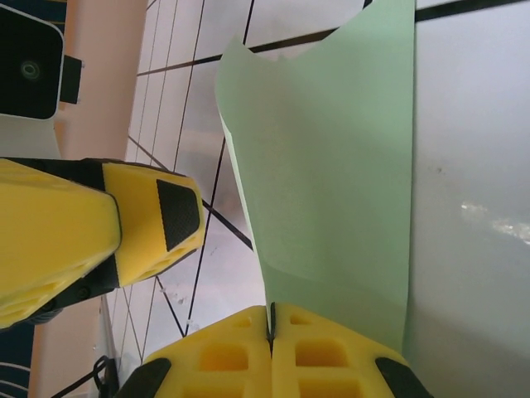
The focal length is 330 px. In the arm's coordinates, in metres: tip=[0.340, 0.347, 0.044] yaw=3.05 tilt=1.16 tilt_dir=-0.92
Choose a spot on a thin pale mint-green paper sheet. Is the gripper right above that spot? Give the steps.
Thin pale mint-green paper sheet: pixel (331, 166)
Where the gripper would land: (335, 318)
Offset right in the picture ≈ 0.002 m
Offset up in the picture ≈ 0.052 m
Picture right, in the arm's axes = (cos(yaw), sin(yaw)) = (cos(3.05), sin(3.05)) = (-0.996, 0.091)
Picture up, in the arm's axes = (-sin(yaw), cos(yaw)) = (-0.091, -0.996)
Move = offset right × picture right + offset up × picture up = 0.002 × (-0.996, 0.091) + 0.052 × (-0.091, -0.996) = (-0.007, -0.052) m
Goal = tip + move = (0.340, 0.347) + (-0.007, -0.052) = (0.333, 0.295) m
Distance to move = √((-0.007)² + (-0.052)²) = 0.052 m
Lined up (within 0.02 m)? 0.052 ≥ 0.02, so no
